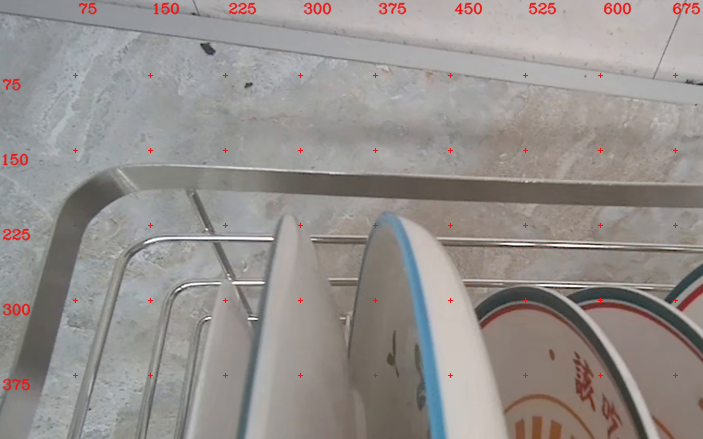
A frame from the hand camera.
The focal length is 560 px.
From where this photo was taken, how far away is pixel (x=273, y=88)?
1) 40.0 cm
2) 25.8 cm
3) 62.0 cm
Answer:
1
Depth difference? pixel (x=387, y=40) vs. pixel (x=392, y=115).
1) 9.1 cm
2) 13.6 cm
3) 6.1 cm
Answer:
3
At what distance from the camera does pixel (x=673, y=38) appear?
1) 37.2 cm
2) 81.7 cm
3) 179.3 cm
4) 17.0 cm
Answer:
1
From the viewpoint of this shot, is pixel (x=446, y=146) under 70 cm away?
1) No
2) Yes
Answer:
2
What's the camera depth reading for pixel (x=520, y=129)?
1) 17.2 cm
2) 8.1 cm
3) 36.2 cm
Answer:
3
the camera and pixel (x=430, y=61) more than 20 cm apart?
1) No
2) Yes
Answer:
2
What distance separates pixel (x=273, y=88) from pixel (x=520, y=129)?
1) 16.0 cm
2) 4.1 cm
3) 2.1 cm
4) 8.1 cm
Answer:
1
